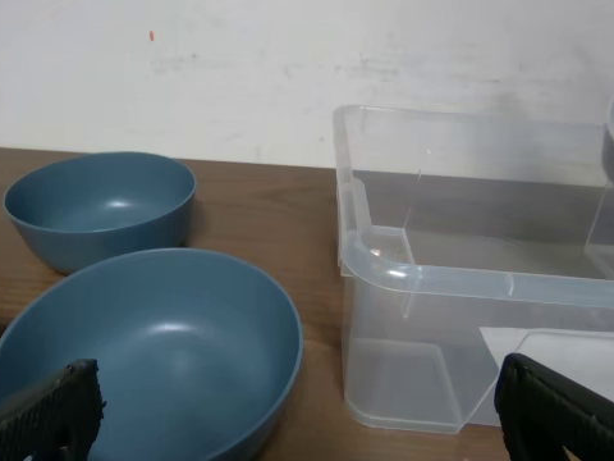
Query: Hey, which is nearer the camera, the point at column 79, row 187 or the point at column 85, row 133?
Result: The point at column 79, row 187
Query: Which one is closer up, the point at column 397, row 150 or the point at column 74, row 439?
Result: The point at column 74, row 439
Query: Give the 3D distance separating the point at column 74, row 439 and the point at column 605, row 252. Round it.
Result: 0.53 m
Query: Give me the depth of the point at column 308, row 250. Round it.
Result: 0.44 m
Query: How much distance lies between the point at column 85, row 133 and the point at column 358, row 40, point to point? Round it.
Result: 0.40 m
